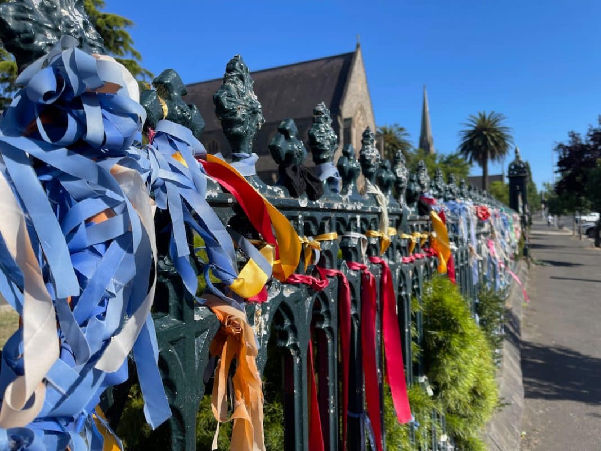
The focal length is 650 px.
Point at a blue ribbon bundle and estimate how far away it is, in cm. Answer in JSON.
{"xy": [185, 201], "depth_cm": 83.3}
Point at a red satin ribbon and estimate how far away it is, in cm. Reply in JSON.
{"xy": [393, 343], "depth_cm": 138.9}
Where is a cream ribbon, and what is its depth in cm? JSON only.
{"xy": [143, 311], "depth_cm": 72.7}
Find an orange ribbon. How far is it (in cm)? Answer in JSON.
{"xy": [440, 241], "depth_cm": 201.1}
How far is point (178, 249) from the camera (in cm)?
78.5
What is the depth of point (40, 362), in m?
0.66
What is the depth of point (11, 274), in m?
0.68
